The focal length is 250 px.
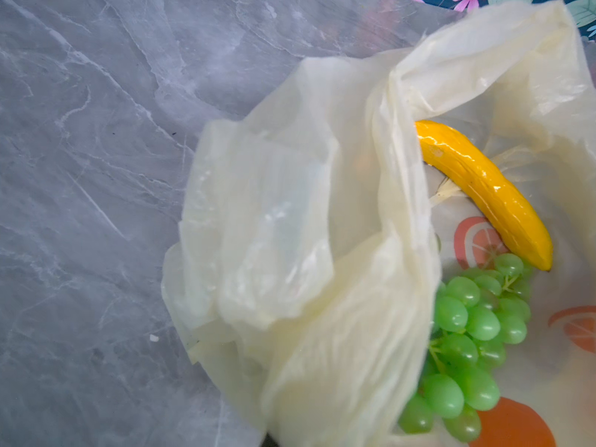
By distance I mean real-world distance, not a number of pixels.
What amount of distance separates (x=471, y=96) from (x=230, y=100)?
0.192 m

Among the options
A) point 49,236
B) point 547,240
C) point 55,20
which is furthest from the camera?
point 55,20

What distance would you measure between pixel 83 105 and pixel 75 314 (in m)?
0.155

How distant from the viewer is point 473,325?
0.145m

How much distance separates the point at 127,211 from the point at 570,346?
1.062 ft

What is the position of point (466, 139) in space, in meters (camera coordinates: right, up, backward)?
(0.148, 0.069, -0.214)

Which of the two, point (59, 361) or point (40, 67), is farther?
point (40, 67)

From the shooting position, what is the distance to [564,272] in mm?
191

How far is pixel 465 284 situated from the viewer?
15.2 cm

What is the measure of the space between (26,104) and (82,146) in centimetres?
5.7

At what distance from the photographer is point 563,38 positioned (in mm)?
140

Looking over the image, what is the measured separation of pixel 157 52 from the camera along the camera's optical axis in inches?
9.48

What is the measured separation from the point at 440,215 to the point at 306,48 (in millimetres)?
219

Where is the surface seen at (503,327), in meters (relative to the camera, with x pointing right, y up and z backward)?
(0.128, -0.060, -0.150)

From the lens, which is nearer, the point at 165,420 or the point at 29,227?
the point at 165,420

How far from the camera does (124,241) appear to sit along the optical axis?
17.8 cm

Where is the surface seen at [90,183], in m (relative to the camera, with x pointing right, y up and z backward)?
(-0.151, 0.027, -0.189)

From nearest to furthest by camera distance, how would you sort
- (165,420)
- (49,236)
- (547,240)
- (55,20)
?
(165,420) < (49,236) < (547,240) < (55,20)

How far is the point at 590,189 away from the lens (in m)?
0.164

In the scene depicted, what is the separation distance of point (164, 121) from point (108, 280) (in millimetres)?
125

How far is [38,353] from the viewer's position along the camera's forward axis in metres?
0.150

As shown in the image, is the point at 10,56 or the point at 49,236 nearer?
the point at 49,236

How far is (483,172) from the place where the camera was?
20.6 centimetres
